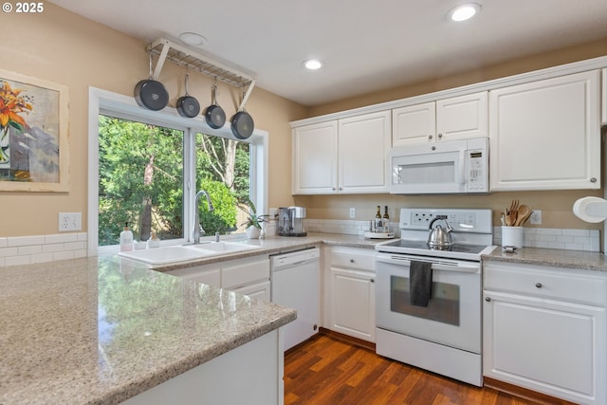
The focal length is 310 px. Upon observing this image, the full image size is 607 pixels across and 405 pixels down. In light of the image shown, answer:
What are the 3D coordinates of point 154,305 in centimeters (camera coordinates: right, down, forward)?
(-47, 33, 97)

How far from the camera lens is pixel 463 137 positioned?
7.80ft

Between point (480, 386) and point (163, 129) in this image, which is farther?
point (163, 129)

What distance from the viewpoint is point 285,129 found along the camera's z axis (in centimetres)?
332

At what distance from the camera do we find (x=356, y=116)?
2.92 metres

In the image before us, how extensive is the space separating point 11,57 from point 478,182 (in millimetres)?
2917

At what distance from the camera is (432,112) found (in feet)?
8.25

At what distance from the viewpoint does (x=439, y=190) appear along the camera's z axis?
2428 mm

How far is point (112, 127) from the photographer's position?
218cm

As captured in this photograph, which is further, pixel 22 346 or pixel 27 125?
pixel 27 125

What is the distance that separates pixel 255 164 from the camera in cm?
317

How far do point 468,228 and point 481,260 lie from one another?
58cm

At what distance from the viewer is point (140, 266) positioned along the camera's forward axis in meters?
1.61

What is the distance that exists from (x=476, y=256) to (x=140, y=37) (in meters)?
2.63

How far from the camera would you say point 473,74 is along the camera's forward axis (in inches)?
102

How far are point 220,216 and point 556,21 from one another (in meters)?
2.81

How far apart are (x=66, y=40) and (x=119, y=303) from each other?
5.41 feet

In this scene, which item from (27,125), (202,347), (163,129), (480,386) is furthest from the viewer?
(163,129)

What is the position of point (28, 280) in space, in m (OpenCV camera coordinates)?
(-1.16, 0.33, 1.31)

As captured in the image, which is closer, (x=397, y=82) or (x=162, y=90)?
(x=162, y=90)

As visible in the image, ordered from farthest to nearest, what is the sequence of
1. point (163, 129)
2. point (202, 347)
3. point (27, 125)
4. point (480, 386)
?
point (163, 129), point (480, 386), point (27, 125), point (202, 347)

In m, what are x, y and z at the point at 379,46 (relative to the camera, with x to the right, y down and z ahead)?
(0.55, -1.12, 2.23)

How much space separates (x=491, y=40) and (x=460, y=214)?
1289mm
